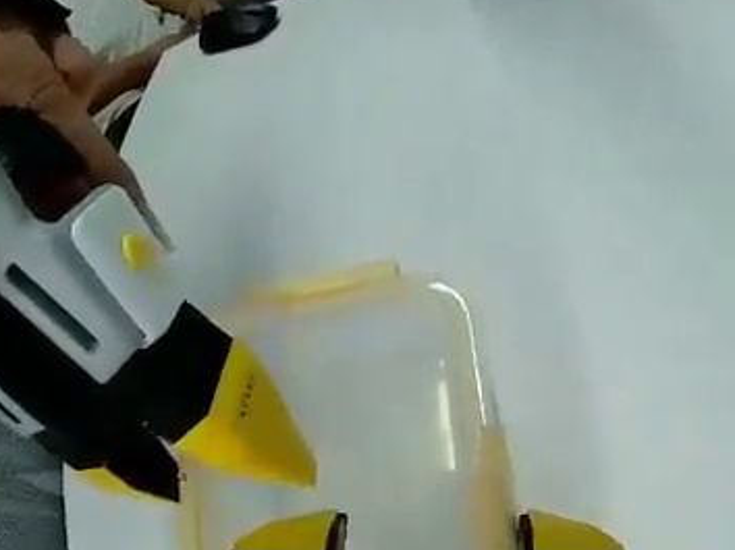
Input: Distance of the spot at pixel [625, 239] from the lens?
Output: I'd say 20.8 cm.
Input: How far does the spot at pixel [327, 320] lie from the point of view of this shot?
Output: 23.6 cm, roughly.
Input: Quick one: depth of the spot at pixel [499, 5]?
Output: Roughly 33.4 cm.
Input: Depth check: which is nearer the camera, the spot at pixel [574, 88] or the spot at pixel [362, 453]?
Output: Looks like the spot at pixel [362, 453].
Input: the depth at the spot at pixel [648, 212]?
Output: 21.1 cm, roughly.
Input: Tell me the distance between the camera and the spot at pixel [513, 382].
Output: It's roughly 19.4 cm from the lens.
